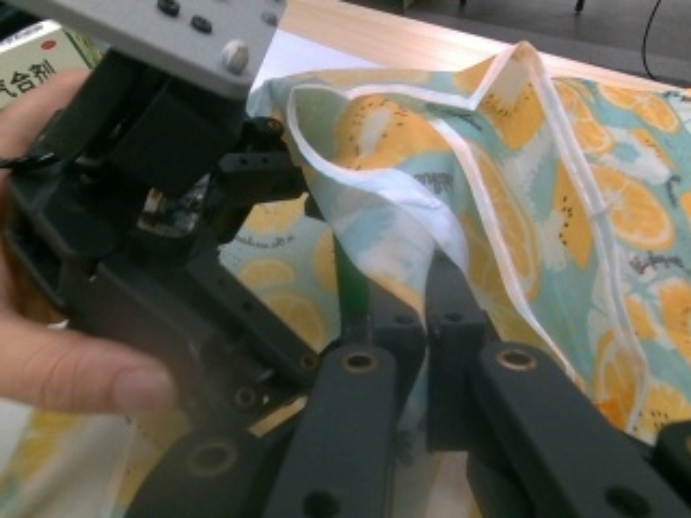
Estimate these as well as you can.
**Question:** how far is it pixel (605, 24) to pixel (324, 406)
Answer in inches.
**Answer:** ~71.9 in

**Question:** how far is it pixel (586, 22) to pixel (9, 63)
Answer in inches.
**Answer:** ~66.4 in

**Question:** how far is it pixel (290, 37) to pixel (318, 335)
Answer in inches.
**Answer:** ~13.0 in

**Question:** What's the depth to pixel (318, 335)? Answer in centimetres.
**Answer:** ~24.9 cm

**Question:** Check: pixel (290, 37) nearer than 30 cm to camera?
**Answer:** no

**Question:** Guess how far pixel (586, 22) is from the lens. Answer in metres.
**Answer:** ~1.507 m

